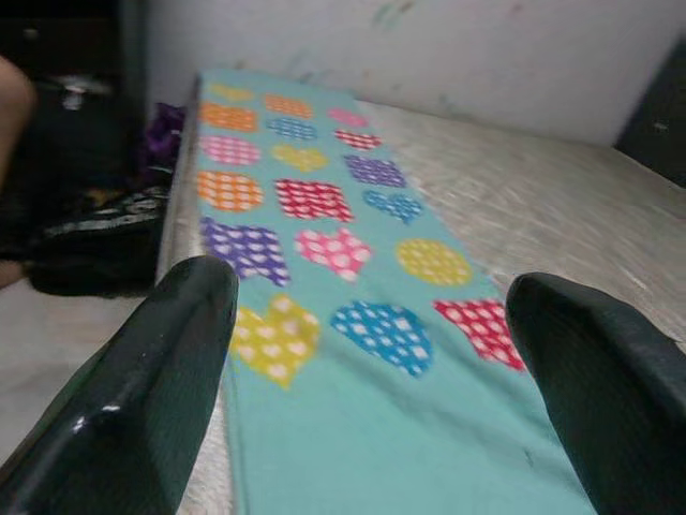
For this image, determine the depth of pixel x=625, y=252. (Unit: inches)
37.8
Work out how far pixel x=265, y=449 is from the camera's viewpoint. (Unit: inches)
14.9
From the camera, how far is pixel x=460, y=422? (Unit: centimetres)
45.7
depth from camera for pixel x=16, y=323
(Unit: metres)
0.872
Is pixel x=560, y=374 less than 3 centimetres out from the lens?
No.
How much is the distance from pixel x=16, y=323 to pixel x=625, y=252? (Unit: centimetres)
129.5
